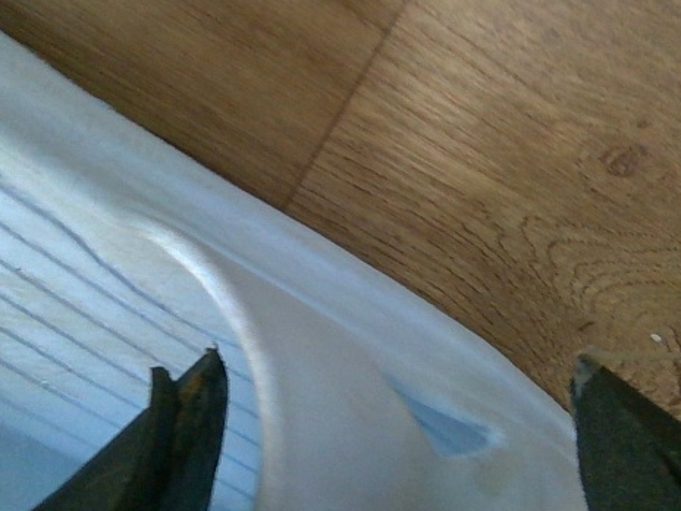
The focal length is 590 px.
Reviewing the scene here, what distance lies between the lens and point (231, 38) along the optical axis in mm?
101

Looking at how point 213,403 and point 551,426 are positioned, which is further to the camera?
point 551,426

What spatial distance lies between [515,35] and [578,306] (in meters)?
0.057

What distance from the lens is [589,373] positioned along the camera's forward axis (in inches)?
3.71

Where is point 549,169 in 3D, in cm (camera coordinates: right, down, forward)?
(4.0, -1.6, 11.2)

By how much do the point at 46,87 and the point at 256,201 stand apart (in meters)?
0.041

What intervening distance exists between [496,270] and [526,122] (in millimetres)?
30

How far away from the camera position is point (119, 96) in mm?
103

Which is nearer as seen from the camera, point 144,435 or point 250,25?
point 144,435

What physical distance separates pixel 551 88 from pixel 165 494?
9.1 centimetres

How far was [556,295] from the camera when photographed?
0.397 ft

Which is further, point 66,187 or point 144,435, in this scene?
point 66,187

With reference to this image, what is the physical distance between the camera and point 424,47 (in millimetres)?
102

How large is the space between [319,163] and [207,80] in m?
0.025

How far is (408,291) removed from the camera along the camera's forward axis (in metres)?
0.117

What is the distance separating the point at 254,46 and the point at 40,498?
111 millimetres

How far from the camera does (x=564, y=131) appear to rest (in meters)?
0.109

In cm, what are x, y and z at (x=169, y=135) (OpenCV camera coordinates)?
(-3.1, -2.2, 10.6)

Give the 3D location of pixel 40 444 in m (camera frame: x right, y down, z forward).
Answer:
(-0.068, 0.043, 0.132)

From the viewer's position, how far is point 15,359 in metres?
0.122

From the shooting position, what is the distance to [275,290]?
0.110 metres
